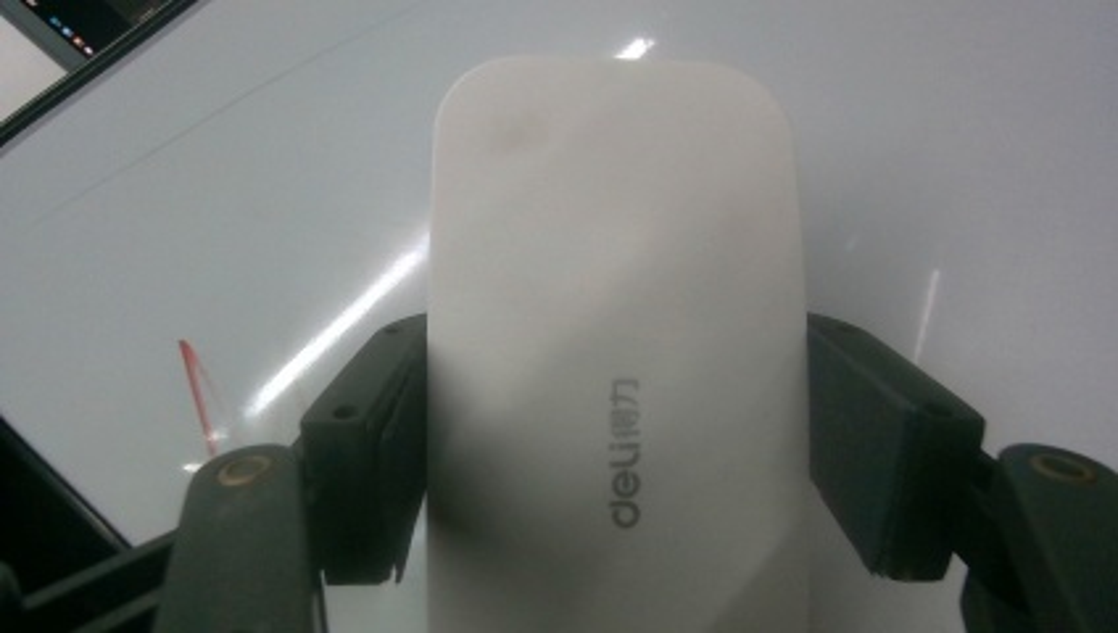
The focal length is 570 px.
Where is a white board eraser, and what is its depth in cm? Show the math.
Pixel: (618, 349)
Opposite edges: (431, 345), (802, 345)
Size in pixels = 802 − 431 = 371 px
True size ≈ 6.0 cm
Depth = focal length × true size ÷ size in pixels = 570 × 6.0 ÷ 371 = 9.2 cm
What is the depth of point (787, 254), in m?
0.095
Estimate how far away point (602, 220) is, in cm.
9.3
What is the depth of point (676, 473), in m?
0.089
